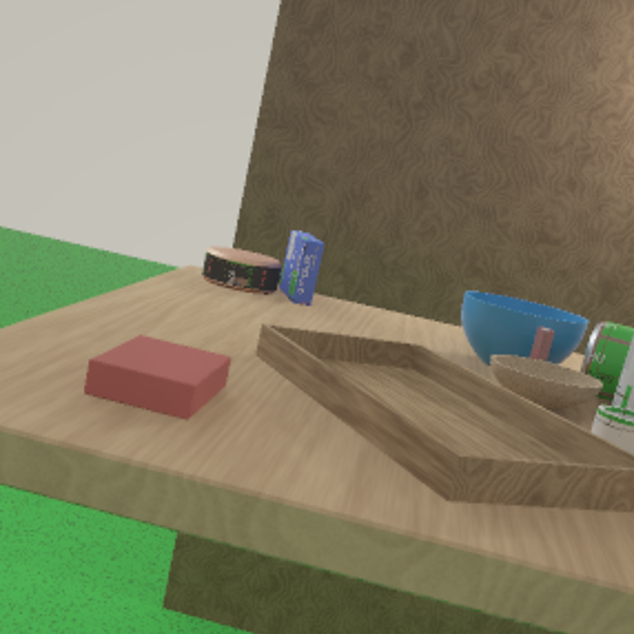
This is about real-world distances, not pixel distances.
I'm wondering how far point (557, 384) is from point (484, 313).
15.0 cm

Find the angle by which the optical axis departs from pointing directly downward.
81 deg

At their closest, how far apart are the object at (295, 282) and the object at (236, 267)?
0.9 cm

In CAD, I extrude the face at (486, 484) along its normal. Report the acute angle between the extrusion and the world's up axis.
90 deg

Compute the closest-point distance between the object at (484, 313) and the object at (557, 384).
3.7 cm

